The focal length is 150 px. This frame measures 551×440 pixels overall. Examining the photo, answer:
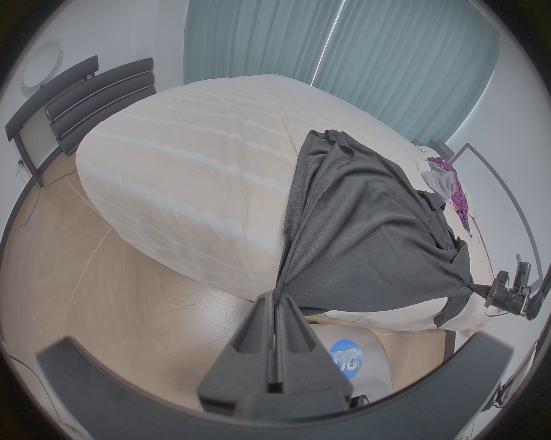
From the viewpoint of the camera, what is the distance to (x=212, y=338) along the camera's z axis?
37.8cm

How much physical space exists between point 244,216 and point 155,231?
0.160m

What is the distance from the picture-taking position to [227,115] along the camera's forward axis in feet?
0.886

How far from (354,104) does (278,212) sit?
5.713 ft

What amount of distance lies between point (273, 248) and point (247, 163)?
0.407 feet

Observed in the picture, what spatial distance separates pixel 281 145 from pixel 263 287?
0.791ft

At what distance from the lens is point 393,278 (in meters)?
0.155

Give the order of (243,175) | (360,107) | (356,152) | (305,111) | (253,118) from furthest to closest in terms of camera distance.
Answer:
(360,107) > (305,111) > (356,152) > (253,118) > (243,175)

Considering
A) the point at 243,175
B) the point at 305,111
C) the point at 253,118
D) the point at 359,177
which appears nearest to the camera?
the point at 243,175

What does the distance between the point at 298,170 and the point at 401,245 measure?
193 millimetres

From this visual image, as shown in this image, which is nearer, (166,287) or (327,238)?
(327,238)

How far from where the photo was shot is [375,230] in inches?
7.34

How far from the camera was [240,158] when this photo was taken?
20.4cm

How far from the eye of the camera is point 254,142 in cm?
23.3

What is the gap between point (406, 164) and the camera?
45.5 centimetres

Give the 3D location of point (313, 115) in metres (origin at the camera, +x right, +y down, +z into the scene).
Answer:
(0.119, -0.326, 0.398)

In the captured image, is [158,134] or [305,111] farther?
[305,111]

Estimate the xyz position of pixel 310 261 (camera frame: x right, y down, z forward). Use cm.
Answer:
(3.5, 4.2, 14.6)

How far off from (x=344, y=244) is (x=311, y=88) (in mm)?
1236

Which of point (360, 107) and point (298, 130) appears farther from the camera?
point (360, 107)

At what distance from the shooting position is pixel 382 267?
0.159 meters

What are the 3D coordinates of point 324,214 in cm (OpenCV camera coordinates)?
(5.9, -0.7, 17.3)

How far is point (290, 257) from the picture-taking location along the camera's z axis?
0.460ft
